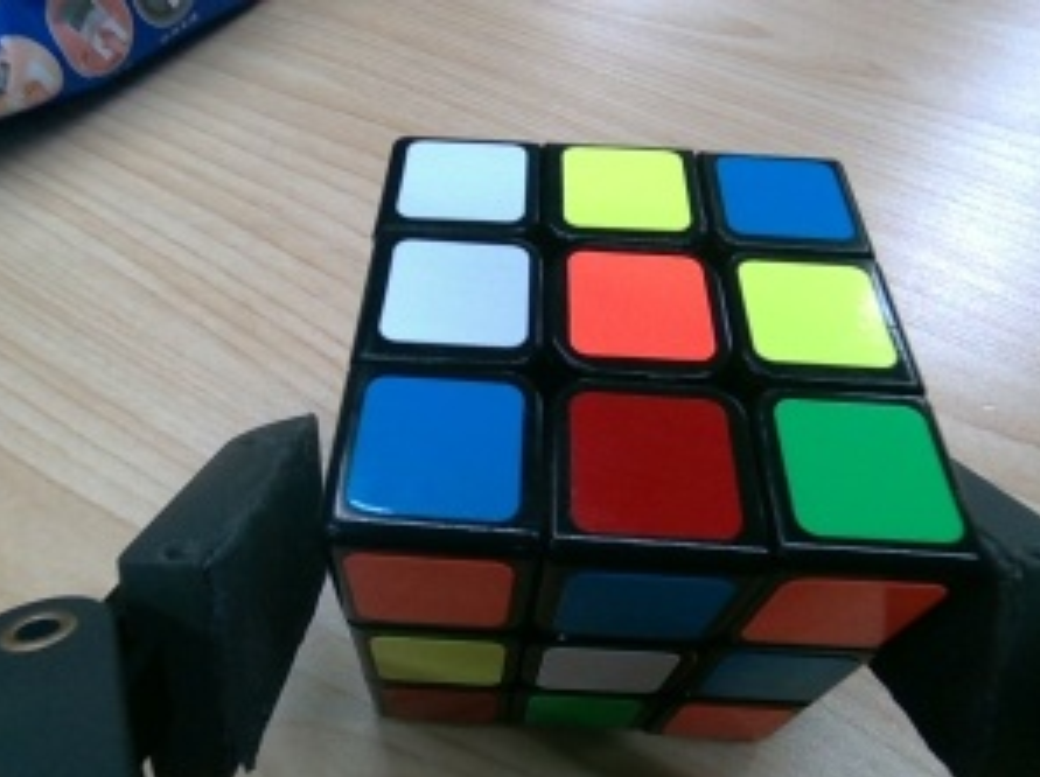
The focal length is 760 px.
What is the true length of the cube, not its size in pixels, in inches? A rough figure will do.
about 3 in

